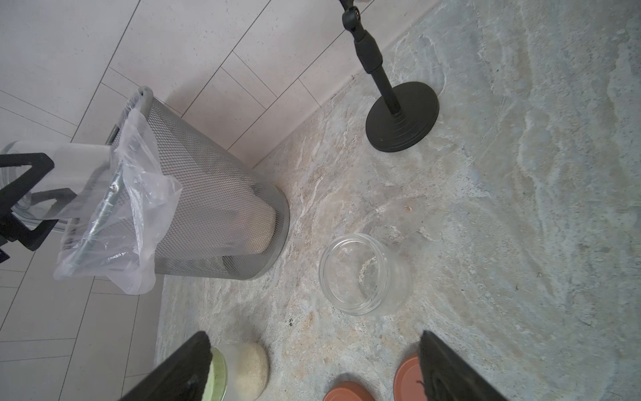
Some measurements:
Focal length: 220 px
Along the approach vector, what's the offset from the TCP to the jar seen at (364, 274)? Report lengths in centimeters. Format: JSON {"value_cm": 19.8}
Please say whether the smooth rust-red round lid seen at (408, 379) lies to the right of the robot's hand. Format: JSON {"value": true}
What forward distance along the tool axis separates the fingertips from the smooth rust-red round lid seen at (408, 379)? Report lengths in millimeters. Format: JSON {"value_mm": 88}
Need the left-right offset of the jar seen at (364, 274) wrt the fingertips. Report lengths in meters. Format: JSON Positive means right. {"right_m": 0.077}
